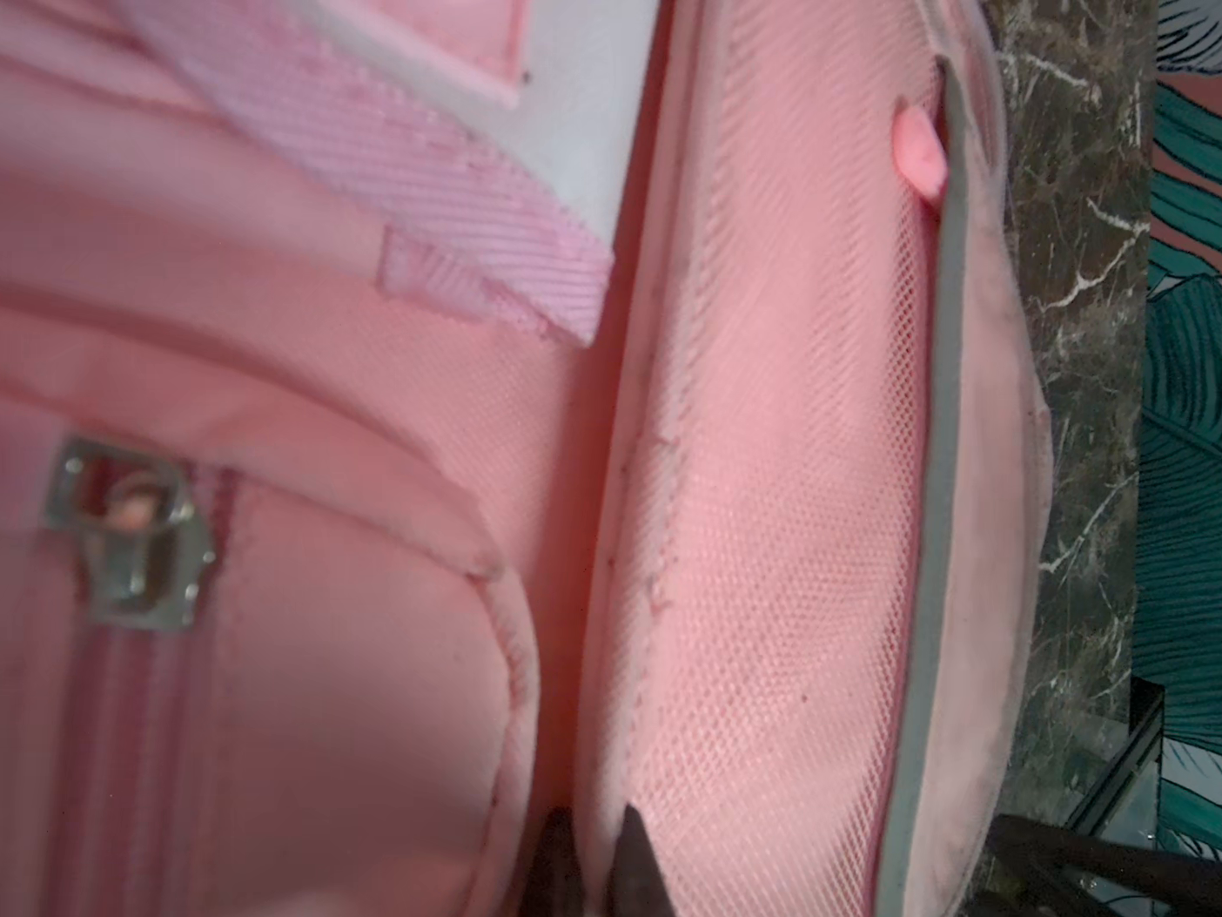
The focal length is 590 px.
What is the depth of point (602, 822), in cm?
8.3
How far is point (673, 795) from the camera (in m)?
0.10
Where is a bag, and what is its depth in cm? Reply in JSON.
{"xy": [286, 332], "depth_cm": 6.4}
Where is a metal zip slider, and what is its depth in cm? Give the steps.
Position in the image: (117, 498)
Opposite edges: (107, 624), (149, 455)
Size in the image = sqrt((149 - 107)^2 + (624 - 455)^2) = 174 px
True size ≈ 1.7 cm
Depth = focal length * true size / size in the image = 590 * 1.7 / 174 = 5.8 cm
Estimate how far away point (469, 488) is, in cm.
7.9
